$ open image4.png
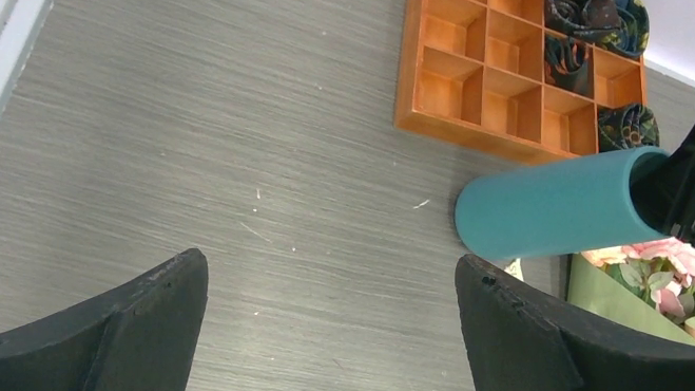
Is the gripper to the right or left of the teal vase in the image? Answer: left
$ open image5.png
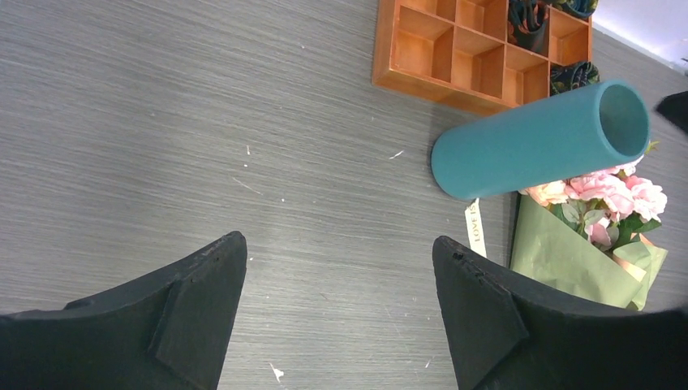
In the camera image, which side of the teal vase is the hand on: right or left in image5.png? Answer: left
